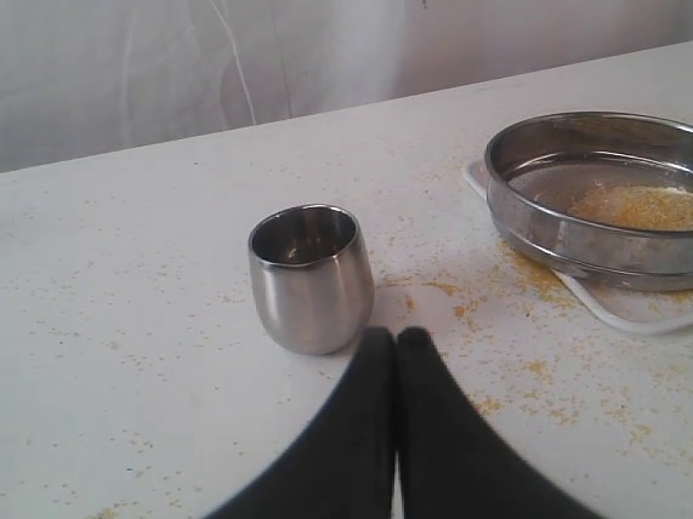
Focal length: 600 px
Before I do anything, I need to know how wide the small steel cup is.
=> I'd put it at 7.0 cm.
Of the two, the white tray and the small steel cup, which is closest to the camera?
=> The small steel cup is closer.
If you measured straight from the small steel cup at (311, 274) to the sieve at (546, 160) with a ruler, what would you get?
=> The distance is about 29.6 cm.
